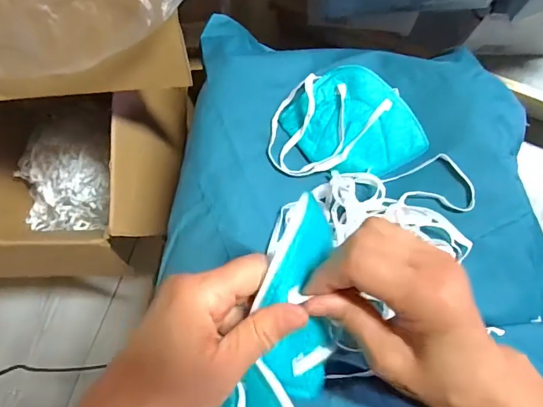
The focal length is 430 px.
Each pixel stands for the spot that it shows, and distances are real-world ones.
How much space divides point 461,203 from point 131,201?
1.403 feet

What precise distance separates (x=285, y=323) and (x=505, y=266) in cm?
24.7

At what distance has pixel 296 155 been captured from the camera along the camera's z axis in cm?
42.6

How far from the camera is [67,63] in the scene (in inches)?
19.83

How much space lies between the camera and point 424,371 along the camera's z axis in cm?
22.5

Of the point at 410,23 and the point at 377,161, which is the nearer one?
the point at 377,161

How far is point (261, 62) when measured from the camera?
0.456m

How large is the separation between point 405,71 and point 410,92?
0.078ft

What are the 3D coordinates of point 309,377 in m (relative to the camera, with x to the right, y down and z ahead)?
(0.024, 0.109, 0.273)

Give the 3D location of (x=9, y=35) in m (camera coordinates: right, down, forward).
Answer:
(-0.292, -0.188, 0.482)

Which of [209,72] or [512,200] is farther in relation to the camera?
[209,72]

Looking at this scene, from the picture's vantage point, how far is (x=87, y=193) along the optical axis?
801 millimetres

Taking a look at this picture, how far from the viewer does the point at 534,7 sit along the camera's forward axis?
0.538m

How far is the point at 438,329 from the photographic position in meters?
0.217

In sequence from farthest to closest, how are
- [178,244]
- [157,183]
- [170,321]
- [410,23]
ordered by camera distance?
[410,23] → [157,183] → [178,244] → [170,321]

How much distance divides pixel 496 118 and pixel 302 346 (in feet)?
0.982

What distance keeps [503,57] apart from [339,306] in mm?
708

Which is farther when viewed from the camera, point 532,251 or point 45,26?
point 45,26

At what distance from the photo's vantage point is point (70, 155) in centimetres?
77.4

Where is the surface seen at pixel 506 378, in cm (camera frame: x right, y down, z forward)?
(13.0, 9.7, 23.6)

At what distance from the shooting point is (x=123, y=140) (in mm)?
595

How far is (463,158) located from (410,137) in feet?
0.172

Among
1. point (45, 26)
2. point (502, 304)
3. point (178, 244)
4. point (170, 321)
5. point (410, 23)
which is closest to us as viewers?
point (170, 321)
